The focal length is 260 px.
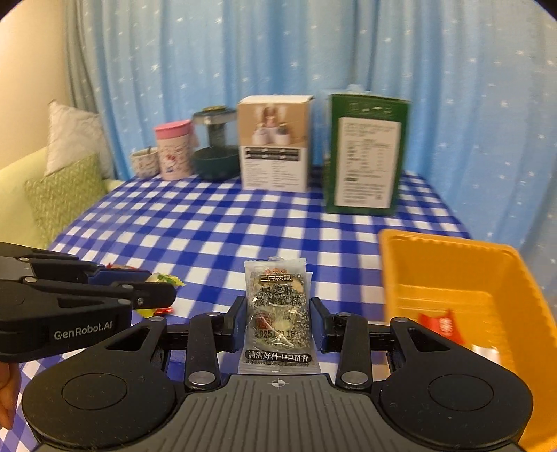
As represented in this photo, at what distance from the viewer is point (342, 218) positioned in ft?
1.387

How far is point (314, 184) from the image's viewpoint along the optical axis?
53.4 centimetres

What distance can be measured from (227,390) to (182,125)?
2.018ft

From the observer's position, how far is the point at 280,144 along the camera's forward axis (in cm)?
46.5

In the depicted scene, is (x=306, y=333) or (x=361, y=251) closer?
(x=306, y=333)

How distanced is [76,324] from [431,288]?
348 mm

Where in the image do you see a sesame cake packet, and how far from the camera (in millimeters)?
[277,309], 131 millimeters

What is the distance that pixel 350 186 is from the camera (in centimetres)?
40.5

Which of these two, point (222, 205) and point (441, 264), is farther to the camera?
point (222, 205)

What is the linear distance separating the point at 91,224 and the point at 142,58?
0.768 metres

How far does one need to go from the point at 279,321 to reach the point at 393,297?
12.7cm

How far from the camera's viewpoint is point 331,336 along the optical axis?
0.091m

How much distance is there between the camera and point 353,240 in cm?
37.1

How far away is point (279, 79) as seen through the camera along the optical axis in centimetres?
68.5

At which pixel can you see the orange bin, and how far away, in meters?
(453,257), 0.268 meters

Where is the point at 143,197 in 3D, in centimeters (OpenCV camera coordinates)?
(-29.9, -9.7, 52.8)

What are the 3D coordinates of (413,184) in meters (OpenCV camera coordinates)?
(0.319, -0.130, 0.544)

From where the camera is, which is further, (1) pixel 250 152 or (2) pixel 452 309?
(1) pixel 250 152

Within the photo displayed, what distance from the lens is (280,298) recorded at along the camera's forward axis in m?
0.135
